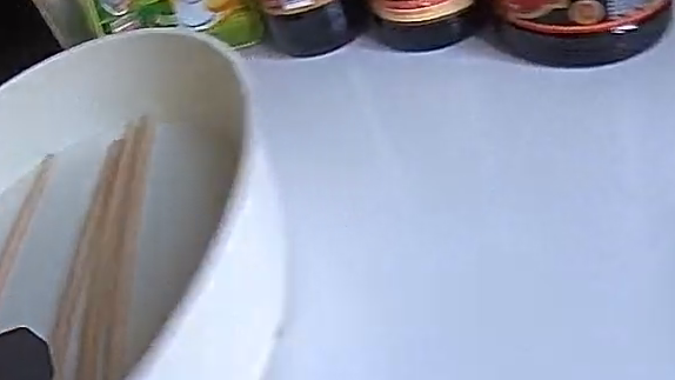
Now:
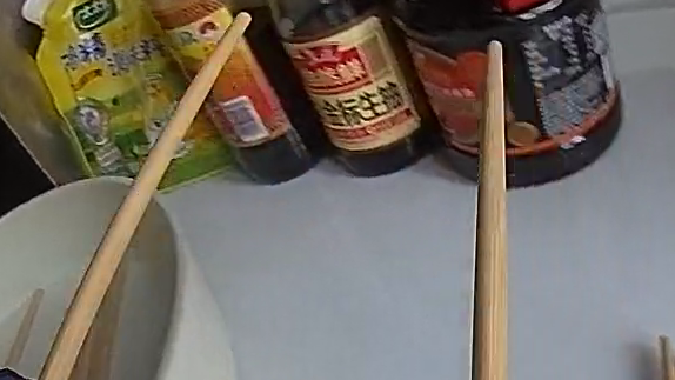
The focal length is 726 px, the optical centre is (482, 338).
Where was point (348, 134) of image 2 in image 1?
[400, 5]
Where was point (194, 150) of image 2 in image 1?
[223, 21]
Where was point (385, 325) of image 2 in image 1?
[440, 188]
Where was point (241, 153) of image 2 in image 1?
[277, 22]
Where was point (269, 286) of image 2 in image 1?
[309, 152]
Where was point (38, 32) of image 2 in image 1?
out of view
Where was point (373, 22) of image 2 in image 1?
out of view
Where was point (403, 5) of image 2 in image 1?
out of view
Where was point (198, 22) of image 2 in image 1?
out of view
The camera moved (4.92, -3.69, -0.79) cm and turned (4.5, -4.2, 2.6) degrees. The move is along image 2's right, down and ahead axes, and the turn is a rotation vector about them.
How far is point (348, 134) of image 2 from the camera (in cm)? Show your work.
Match in image 1: (400, 5)
Lens distortion: too large to triangulate
Depth by eye ~ 38.8 cm
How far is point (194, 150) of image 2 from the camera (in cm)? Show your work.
Match in image 1: (223, 21)
Lens distortion: too large to triangulate
Depth by eye ~ 45.3 cm
